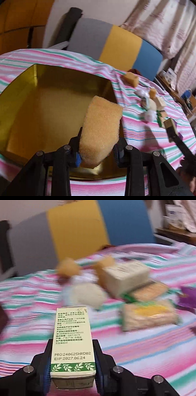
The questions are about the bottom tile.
the striped tablecloth located at 176,351 depth from viewpoint: 15.6 centimetres
the point at 132,316 / the point at 0,228 distance: 129.7 centimetres
the chair located at 80,226 vs the point at 51,360 farther: the chair located at 80,226
depth of the point at 0,228: 87.4 centimetres
